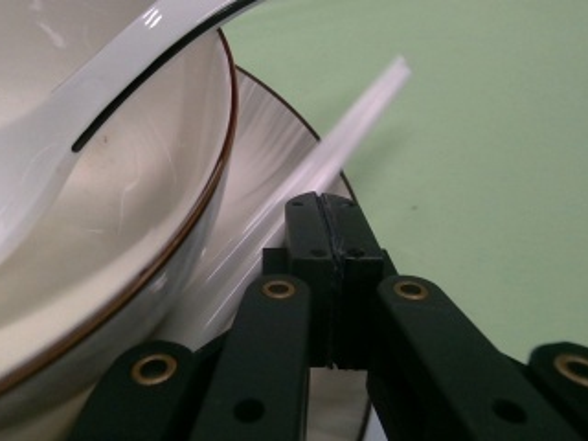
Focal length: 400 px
The depth of the point at 497,90 is 22.1 cm.
The point at 454,263 and the point at 574,85 are 16.4 cm apart.
From where the picture was taken, the point at 574,85 is about 24.1 cm away.
The distance separating the point at 497,90 and the point at 271,24 is roughly 12.7 cm.
Between the point at 388,384 and the point at 489,197, the one lying at greater depth is the point at 489,197.
Of the two, the point at 271,24 and the point at 454,263, the one nearest the camera is the point at 454,263.
The camera sees the point at 56,221 at a depth of 14.2 cm.
